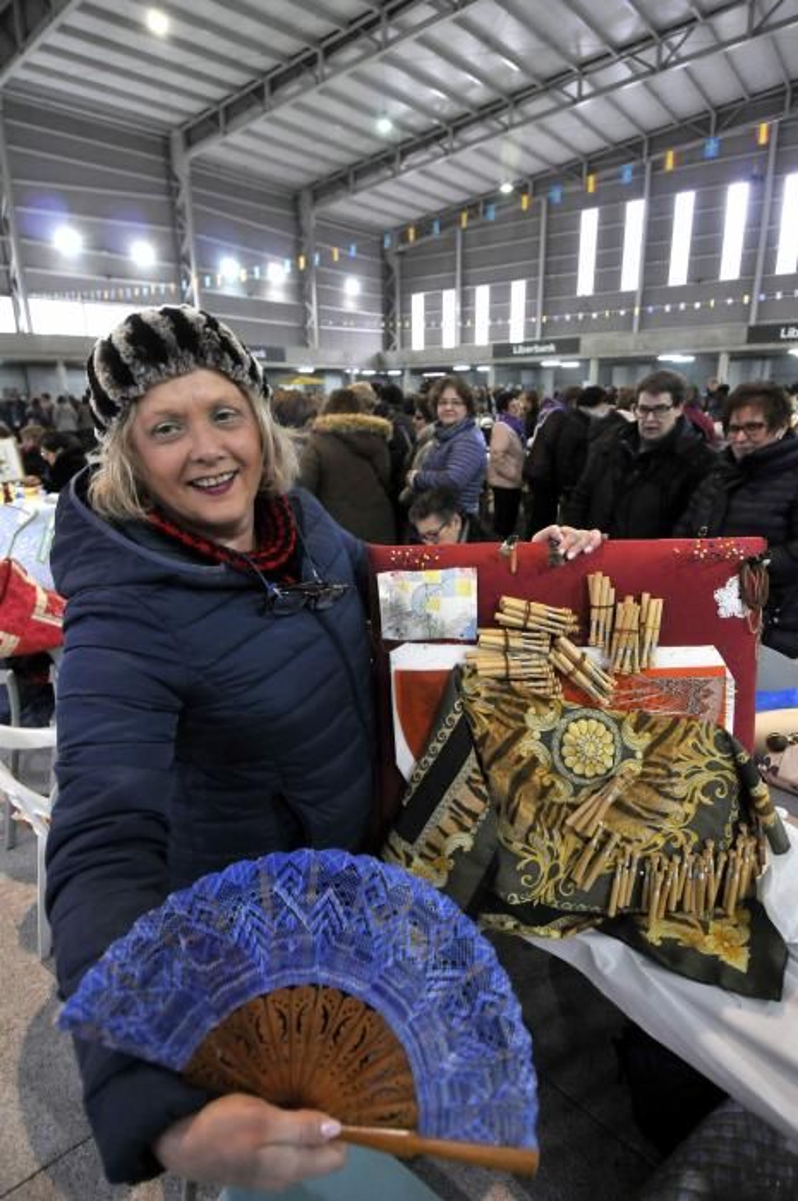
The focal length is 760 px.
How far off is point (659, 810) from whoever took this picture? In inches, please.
40.6 inches.
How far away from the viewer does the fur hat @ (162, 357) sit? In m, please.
0.853 metres.
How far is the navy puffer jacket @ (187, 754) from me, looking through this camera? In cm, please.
85.7 centimetres.
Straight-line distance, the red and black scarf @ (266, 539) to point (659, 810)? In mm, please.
642 millimetres.
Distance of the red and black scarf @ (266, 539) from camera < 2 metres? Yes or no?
Yes.
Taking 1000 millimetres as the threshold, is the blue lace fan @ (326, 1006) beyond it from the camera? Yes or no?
No.
